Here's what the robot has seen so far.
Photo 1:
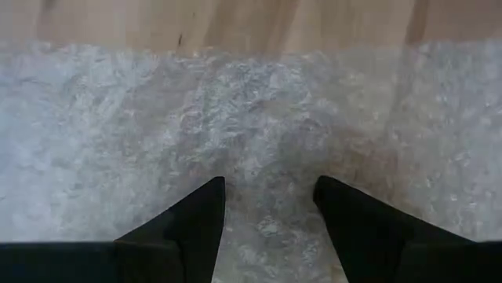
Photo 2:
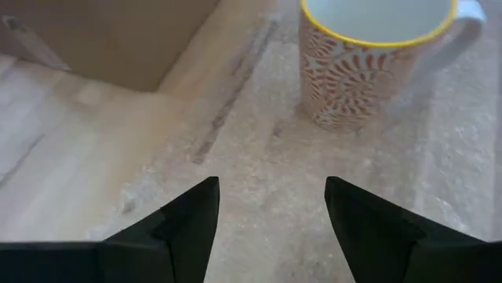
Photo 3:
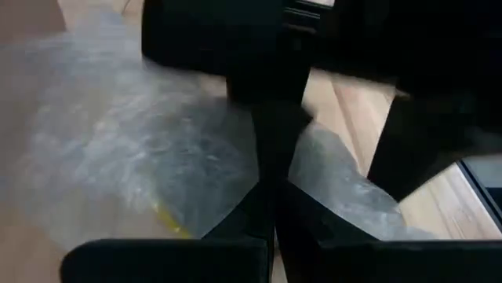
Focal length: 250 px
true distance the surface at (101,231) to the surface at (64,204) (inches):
1.2
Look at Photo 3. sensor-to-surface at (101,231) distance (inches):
6.3
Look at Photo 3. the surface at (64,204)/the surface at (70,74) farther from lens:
surface at (70,74)
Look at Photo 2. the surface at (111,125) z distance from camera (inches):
9.7
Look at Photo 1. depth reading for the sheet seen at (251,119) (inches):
4.5
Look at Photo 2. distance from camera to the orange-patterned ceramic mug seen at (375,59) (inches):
5.4
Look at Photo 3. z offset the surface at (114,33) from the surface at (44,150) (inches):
3.8
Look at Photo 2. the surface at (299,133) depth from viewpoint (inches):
9.0
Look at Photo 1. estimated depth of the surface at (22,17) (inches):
4.9
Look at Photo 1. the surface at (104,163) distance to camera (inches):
4.6
